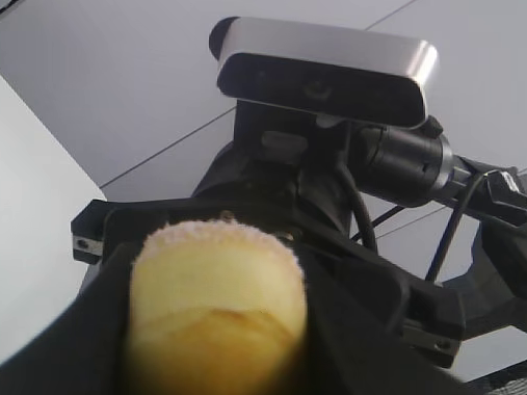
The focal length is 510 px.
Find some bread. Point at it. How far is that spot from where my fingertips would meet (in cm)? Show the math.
Where the fingertips would meet: pixel (211, 281), depth ≈ 12.0 cm
Bread: pixel (217, 299), depth ≈ 8.0 cm
Ahead = object depth - fingertip depth = 8.0 - 12.0 = -4.0 cm
Right of the fingertips ≈ 0.0 cm
Down from the fingertips ≈ -0.8 cm
Straight-line distance = √(ahead² + right² + down²) = √((-4.0)² + 0.0² + (-0.8)²) = 4.1 cm
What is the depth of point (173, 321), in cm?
8.0
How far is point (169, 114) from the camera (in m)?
0.893
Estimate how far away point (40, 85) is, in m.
0.858
